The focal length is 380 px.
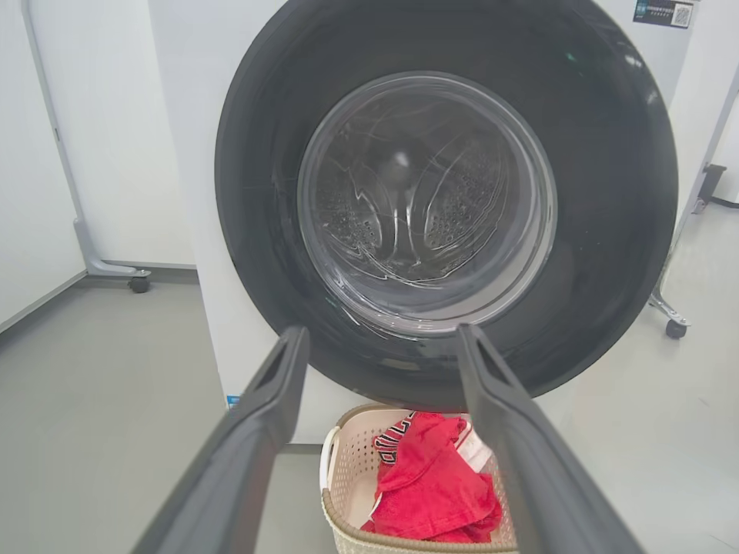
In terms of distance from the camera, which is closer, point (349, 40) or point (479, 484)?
point (349, 40)

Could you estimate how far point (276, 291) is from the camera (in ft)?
1.377

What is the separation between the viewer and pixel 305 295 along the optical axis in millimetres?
427

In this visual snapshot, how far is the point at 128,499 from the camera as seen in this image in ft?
1.722

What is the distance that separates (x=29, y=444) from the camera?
1.849 ft

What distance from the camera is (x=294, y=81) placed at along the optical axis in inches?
12.71

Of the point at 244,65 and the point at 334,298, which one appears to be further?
the point at 334,298

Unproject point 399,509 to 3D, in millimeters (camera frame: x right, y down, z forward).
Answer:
(37, 282, 458)

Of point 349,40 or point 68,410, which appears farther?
point 68,410

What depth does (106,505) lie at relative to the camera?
51.2cm

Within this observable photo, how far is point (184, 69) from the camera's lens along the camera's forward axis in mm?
347

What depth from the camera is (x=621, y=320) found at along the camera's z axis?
1.045 ft

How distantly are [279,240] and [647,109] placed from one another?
0.344m

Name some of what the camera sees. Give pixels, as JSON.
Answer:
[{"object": "perforated steel drum", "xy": [421, 208]}]

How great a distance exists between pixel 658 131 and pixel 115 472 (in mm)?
771

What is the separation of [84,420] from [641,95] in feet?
2.786

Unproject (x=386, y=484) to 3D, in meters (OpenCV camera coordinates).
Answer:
(0.022, 0.262, 0.480)

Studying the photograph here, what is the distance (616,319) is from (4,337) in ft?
3.419
